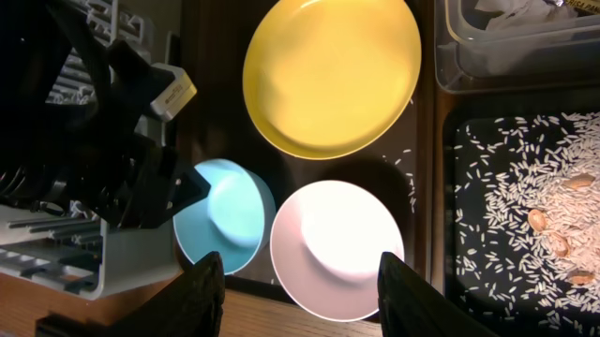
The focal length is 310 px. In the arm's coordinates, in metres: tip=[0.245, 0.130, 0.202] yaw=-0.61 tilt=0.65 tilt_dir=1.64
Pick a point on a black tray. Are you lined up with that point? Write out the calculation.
Black tray: at (478, 112)
Going straight down, the gripper lands at: (390, 221)
Offset right in the picture ~ 0.070 m
Offset up in the picture ~ 0.092 m
Picture right, in the arm's axes = (cos(yaw), sin(yaw)) = (cos(-0.61), sin(-0.61)) = (0.820, -0.573)
Picture up, in the arm's axes = (-sin(yaw), cos(yaw)) = (0.573, 0.820)
Move = offset right * picture right + offset up * picture up = 0.070 * (0.820, -0.573) + 0.092 * (0.573, 0.820) = (0.110, 0.035) m
Target = tip + move = (0.245, 0.130) + (0.110, 0.035) = (0.355, 0.165) m
Distance to move = sqrt(0.110**2 + 0.035**2) = 0.115 m
Lined up (within 0.02 m)? 0.115 >= 0.02, so no
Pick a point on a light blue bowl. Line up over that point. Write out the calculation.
Light blue bowl: at (223, 225)
Going straight down, the gripper lands at: (390, 221)
Offset right in the picture ~ -0.199 m
Offset up in the picture ~ -0.019 m
Picture right, in the arm's axes = (cos(yaw), sin(yaw)) = (cos(-0.61), sin(-0.61)) = (0.820, -0.573)
Picture up, in the arm's axes = (-sin(yaw), cos(yaw)) = (0.573, 0.820)
Move = offset right * picture right + offset up * picture up = -0.199 * (0.820, -0.573) + (-0.019) * (0.573, 0.820) = (-0.174, 0.098) m
Target = tip + move = (0.245, 0.130) + (-0.174, 0.098) = (0.071, 0.228) m
Distance to move = sqrt((-0.174)**2 + 0.098**2) = 0.200 m
Lined up already (within 0.02 m)? 0.200 >= 0.02, so no
